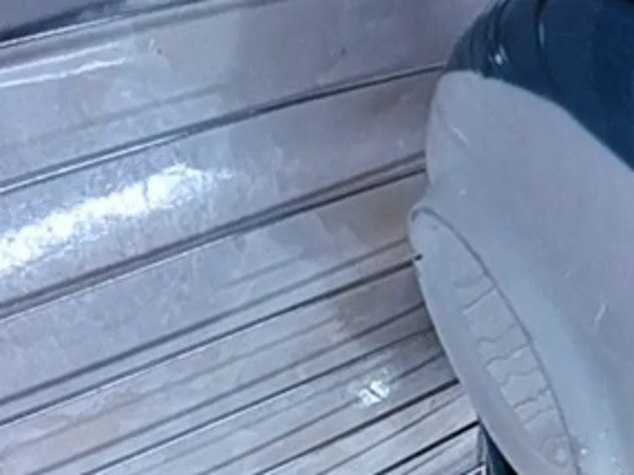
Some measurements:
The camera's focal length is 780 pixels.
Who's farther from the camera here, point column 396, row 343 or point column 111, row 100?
point column 396, row 343

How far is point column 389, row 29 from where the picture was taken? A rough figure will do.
22cm

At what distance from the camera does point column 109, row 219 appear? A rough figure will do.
20cm

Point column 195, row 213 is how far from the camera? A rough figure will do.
21cm

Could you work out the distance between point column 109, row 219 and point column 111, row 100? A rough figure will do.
3cm

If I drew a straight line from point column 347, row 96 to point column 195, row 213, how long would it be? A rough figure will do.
5cm

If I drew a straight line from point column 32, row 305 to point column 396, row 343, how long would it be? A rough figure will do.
14cm

